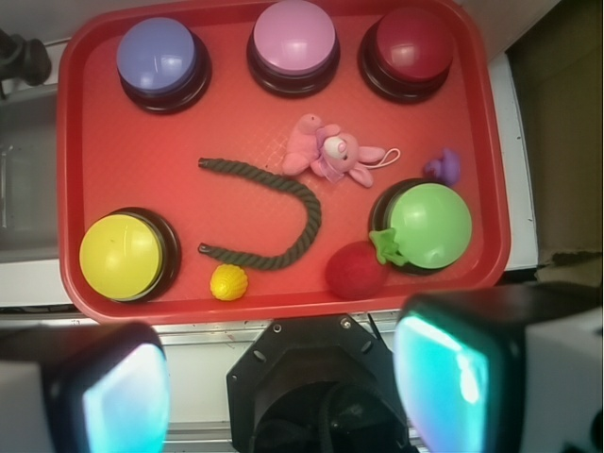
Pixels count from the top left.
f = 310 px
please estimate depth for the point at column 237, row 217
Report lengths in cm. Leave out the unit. 28.0
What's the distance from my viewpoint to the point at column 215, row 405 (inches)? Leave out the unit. 11.3
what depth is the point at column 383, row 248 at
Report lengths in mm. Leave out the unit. 243
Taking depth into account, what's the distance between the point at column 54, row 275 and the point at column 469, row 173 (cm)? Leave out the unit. 41.4
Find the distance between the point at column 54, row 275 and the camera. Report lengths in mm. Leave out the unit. 294
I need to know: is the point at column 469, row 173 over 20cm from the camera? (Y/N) Y
